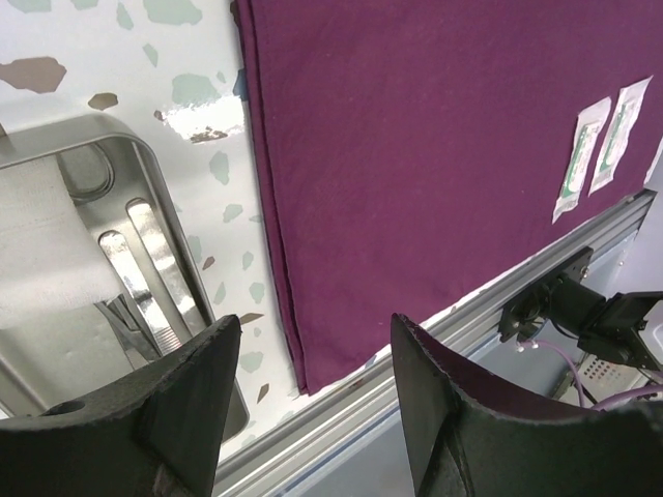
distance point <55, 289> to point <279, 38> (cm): 14
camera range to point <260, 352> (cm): 28
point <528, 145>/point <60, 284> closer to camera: point <60, 284>
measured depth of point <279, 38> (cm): 18
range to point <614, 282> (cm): 77
